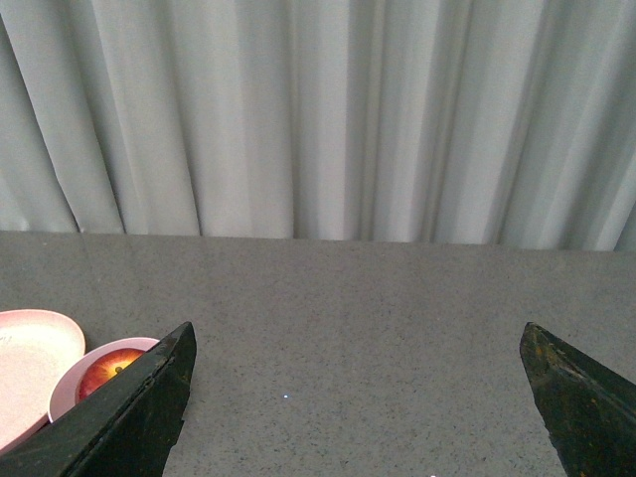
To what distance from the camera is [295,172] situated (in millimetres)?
693

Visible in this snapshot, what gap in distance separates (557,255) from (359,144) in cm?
39.4

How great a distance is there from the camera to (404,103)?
0.624m

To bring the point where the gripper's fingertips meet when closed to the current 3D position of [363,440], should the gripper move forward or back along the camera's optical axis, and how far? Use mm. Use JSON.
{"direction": "forward", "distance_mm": 284}

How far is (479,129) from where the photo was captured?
636 mm

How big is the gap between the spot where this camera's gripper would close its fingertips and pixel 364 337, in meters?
0.421

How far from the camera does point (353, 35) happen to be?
56.1cm

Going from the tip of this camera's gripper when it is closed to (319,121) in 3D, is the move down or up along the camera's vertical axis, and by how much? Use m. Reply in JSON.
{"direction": "up", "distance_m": 0.217}

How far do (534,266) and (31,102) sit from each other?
84.9cm

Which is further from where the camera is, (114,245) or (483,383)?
(114,245)

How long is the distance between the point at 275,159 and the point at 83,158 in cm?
31.8

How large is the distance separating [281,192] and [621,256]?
598 millimetres

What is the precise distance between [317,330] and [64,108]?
1.682 ft

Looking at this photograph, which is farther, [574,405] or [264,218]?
[264,218]

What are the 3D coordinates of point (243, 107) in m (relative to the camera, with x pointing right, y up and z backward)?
(-0.114, 0.206, -0.600)

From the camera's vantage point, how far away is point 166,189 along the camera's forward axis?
67.8 cm

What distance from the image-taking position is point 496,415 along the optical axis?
41.0 centimetres

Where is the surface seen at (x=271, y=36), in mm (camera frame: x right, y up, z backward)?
(-67, 295, -561)

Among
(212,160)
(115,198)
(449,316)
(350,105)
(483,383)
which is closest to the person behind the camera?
(483,383)

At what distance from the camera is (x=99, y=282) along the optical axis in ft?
1.999

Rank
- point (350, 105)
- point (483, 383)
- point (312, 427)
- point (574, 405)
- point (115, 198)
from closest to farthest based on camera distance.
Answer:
1. point (574, 405)
2. point (312, 427)
3. point (483, 383)
4. point (350, 105)
5. point (115, 198)

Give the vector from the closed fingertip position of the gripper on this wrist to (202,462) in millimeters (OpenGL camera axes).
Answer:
(-117, -182, -266)

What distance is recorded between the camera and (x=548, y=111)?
0.634 meters

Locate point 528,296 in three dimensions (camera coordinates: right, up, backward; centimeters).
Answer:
(31.0, -7.9, -58.2)

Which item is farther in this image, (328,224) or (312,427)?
(328,224)

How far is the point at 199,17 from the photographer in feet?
1.810

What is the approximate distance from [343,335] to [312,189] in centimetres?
29.1
